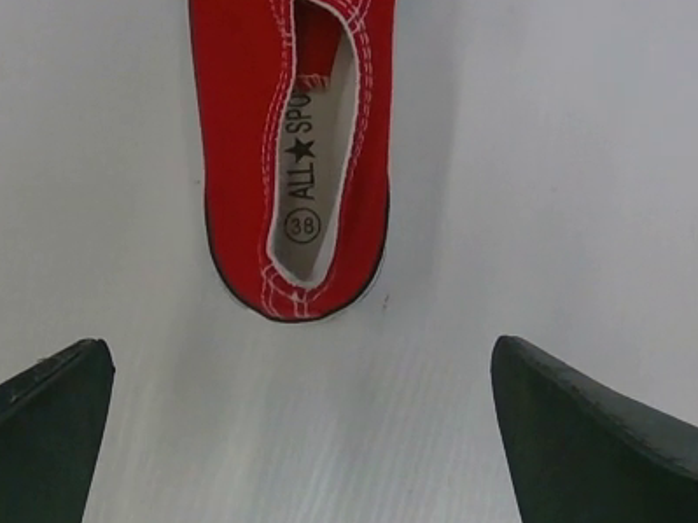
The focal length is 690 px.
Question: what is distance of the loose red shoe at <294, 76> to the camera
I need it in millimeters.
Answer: The depth is 229 mm.

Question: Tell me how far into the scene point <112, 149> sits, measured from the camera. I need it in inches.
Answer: Depth: 10.5 in.

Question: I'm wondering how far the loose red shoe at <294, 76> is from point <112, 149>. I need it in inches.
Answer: The distance is about 3.4 in.

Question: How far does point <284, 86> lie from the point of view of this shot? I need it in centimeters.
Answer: The camera is 21.4 cm from point <284, 86>.

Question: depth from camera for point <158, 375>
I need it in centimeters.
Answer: It's roughly 25.2 cm from the lens.

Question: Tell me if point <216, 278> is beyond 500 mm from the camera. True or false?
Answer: false

